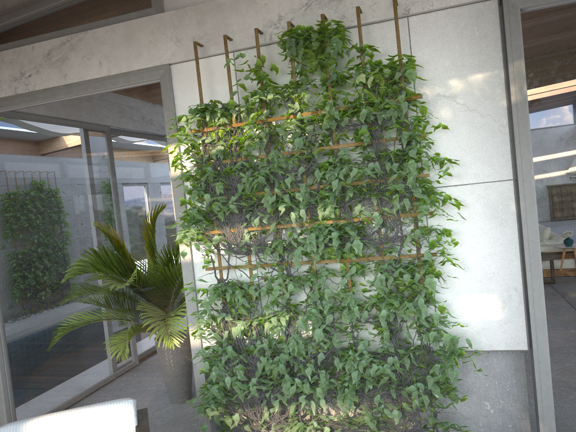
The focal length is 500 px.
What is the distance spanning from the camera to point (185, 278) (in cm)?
330

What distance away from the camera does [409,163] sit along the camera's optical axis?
261 cm

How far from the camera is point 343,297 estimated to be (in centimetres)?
279

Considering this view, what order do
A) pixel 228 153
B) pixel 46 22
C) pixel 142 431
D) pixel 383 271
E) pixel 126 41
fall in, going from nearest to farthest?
pixel 142 431, pixel 383 271, pixel 228 153, pixel 126 41, pixel 46 22

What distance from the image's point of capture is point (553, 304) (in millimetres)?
2701

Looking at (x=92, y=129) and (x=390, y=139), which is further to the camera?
(x=92, y=129)

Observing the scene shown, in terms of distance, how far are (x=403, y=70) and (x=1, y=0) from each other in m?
2.97

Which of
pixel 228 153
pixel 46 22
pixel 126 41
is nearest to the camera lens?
pixel 228 153

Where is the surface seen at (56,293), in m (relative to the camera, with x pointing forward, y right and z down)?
(3.67, -1.70, 0.57)

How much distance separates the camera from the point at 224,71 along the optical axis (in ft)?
10.3

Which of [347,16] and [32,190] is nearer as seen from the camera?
[347,16]

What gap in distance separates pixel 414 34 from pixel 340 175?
890mm

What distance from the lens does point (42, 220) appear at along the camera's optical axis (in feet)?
12.0

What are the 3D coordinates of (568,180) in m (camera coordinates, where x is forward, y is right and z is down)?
(2.64, 1.48, -0.19)

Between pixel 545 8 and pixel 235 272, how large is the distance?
2247 millimetres

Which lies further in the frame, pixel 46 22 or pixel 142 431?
pixel 46 22

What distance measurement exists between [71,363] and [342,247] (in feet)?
7.35

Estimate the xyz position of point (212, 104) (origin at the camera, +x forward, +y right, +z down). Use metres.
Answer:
(2.97, -0.45, -0.66)

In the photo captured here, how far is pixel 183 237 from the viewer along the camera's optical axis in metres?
3.07

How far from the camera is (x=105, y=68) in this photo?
11.0ft

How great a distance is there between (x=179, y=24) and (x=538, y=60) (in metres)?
2.11

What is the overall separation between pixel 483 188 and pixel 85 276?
272 cm

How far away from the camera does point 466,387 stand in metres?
2.91
